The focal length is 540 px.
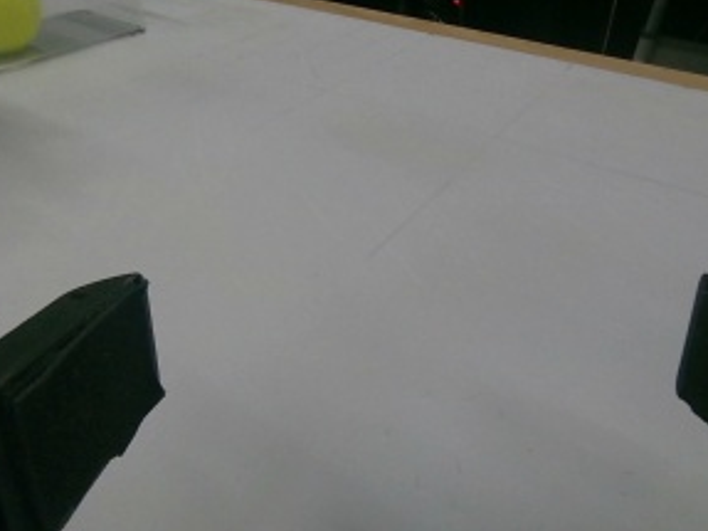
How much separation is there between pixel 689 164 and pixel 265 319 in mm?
240

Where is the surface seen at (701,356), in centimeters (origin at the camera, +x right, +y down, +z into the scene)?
(5.6, 1.5, 8.4)

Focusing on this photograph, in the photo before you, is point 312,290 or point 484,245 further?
point 484,245

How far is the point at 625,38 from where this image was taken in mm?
1437

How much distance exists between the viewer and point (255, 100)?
0.342 m

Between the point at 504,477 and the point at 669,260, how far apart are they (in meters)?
0.131

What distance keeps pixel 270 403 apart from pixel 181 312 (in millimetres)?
54

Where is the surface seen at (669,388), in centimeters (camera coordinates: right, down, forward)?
(10.2, 4.0, 16.8)

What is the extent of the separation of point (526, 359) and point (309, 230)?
10.6 cm

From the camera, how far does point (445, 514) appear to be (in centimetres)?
13.7

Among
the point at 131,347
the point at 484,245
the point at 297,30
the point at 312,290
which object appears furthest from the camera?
the point at 297,30

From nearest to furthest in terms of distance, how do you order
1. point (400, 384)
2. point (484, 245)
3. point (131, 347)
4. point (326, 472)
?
point (131, 347) → point (326, 472) → point (400, 384) → point (484, 245)

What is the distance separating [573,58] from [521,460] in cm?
39.1

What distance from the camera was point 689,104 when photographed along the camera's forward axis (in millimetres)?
340

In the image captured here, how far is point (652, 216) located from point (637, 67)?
0.831ft

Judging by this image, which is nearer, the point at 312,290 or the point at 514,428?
the point at 514,428

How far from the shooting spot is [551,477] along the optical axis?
0.475 ft

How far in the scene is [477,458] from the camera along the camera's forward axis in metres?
0.149

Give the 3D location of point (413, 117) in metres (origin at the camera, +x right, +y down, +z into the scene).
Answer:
(0.036, -0.089, 0.323)

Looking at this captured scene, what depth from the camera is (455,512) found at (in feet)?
0.451

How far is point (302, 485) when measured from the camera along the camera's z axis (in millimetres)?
144

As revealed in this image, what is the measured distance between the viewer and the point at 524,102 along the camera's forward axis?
341mm

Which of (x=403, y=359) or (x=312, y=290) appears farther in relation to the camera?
(x=312, y=290)
